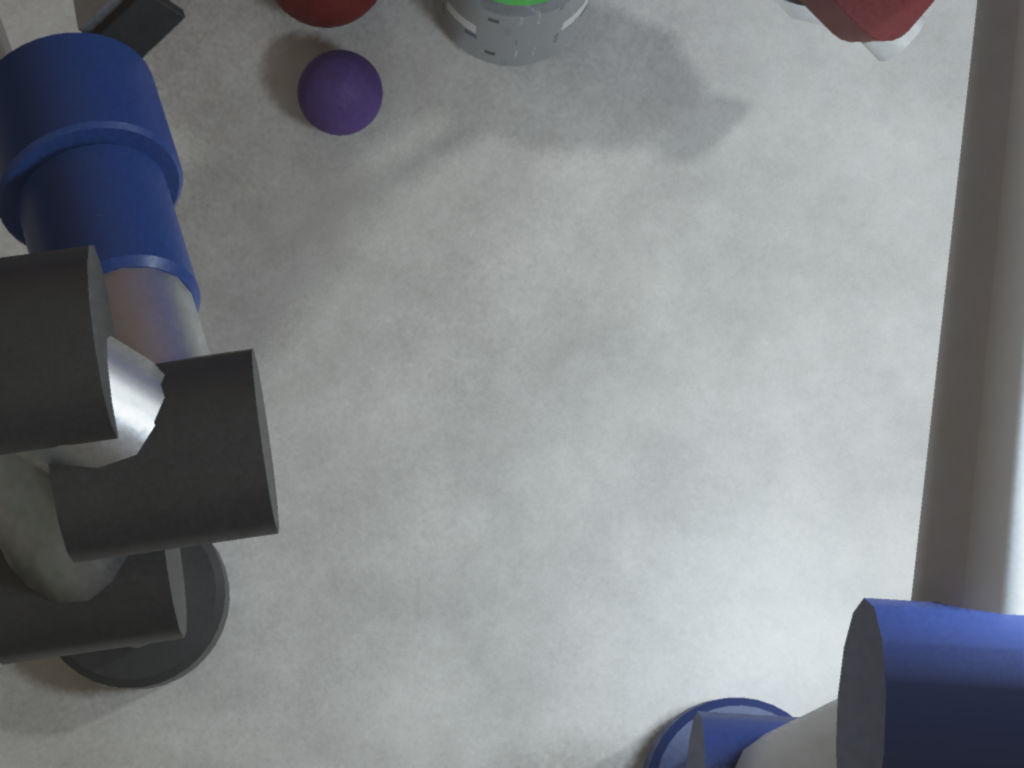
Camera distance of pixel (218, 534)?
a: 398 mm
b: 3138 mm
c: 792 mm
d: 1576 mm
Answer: c
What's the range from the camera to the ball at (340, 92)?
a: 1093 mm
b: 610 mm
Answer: a
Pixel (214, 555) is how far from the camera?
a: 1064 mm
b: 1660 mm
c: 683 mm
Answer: a
